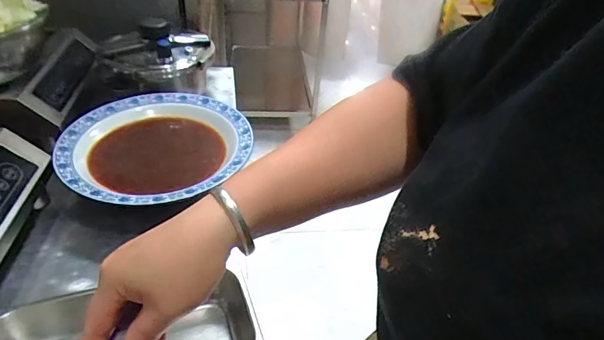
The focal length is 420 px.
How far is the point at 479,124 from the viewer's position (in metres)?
0.240

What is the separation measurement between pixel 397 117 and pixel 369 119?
24 millimetres

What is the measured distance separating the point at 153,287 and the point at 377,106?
0.219m

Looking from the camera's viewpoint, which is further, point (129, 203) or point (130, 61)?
point (130, 61)

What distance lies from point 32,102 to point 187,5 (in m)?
0.571

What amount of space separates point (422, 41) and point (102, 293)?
8.545 ft

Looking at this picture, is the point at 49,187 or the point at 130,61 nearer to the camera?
the point at 49,187

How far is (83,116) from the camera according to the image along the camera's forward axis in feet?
2.763

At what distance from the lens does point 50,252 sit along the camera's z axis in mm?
675

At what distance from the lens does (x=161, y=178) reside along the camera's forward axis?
79.9cm

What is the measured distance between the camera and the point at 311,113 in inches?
100.13

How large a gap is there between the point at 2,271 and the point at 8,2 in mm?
497

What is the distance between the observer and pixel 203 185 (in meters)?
0.699

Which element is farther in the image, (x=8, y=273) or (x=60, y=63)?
(x=60, y=63)

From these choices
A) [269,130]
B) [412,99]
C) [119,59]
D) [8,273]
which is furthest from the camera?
[269,130]

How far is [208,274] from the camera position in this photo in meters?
0.289

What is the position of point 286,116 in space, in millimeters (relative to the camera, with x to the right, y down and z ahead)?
(-90, -308, 2430)

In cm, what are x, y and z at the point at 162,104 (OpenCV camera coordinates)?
(-30.7, -14.5, 92.1)

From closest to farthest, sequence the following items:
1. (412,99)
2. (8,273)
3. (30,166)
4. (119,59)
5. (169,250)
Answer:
1. (169,250)
2. (412,99)
3. (8,273)
4. (30,166)
5. (119,59)

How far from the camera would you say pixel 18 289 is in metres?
0.625

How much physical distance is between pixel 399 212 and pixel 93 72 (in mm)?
957

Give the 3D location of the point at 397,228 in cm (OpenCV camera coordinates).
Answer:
(5.6, 3.4, 24.5)

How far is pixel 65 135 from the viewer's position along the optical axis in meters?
0.791
